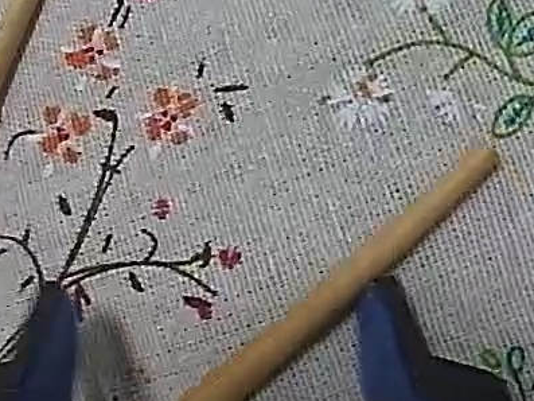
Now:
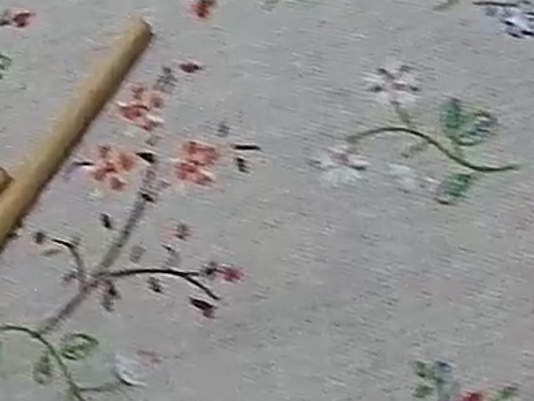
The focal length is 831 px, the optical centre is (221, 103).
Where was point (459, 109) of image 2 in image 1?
[507, 9]
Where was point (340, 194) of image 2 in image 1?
[363, 137]
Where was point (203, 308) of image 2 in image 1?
[199, 307]
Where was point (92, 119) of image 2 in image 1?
[26, 73]
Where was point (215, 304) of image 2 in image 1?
[214, 300]
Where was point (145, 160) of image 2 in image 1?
[105, 120]
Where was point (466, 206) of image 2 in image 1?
[530, 137]
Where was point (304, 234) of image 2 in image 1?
[322, 196]
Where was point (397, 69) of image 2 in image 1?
out of view
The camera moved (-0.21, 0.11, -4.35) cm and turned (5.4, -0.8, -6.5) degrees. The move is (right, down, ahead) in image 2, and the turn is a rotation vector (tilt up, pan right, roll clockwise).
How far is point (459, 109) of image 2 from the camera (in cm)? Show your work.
In image 1: (507, 9)
Lens distortion: too large to triangulate
Depth: about 16.9 cm
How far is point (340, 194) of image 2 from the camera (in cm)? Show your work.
In image 1: (363, 137)
Lens distortion: small
Without the rotation = (363, 137) rotated by (-5.4, 0.8, 6.5) degrees = (367, 233)
Parallax in y = 233 - 194 = 39 px
Pixels from centre = 233 - 103 = 130 px
Depth = (focal length * move down - pixels from centre * move ahead) / parallax = (831 * 0.11 - 130 * (-4.35)) / 39 = (91.41 - (-565.5)) / 39 = 656.91 / 39 = 16.8 cm
